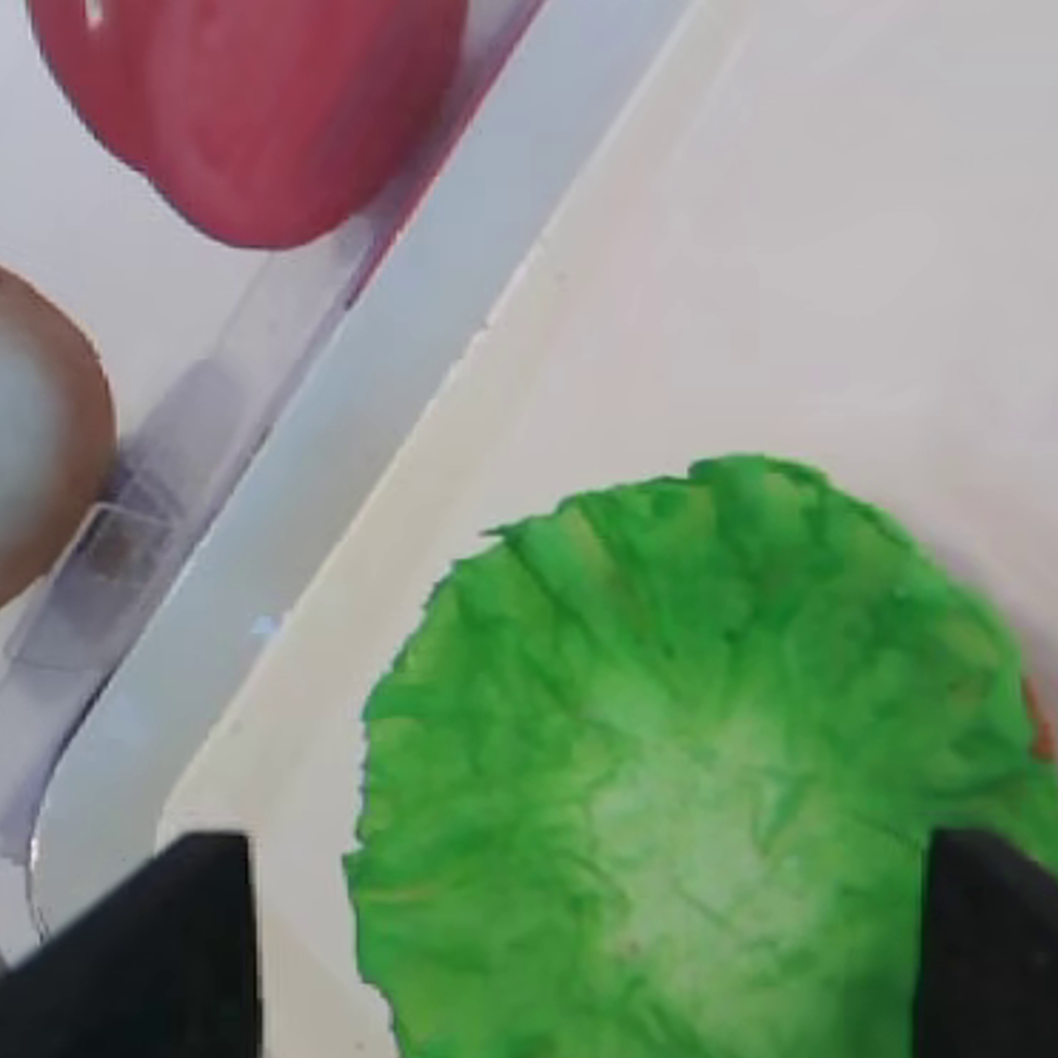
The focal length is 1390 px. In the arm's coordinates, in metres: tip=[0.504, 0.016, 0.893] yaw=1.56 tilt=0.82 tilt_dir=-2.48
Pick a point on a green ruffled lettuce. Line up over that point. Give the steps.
Green ruffled lettuce: at (680, 722)
Where the gripper would land: (975, 939)
Offset right in the picture ≈ -0.038 m
Offset up in the picture ≈ 0.034 m
Picture right, in the arm's axes = (cos(yaw), sin(yaw)) = (cos(1.56), sin(1.56)) = (0.011, 1.000)
Picture up, in the arm's axes = (-sin(yaw), cos(yaw)) = (-1.000, 0.011)
Move = offset right × picture right + offset up × picture up = -0.038 × (0.011, 1.000) + 0.034 × (-1.000, 0.011) = (-0.034, -0.038) m
Target = tip + move = (0.504, 0.016) + (-0.034, -0.038) = (0.470, -0.022) m
Distance to move = √((-0.034)² + (-0.038)²) = 0.051 m
Already lined up (within 0.02 m)? 0.051 ≥ 0.02, so no
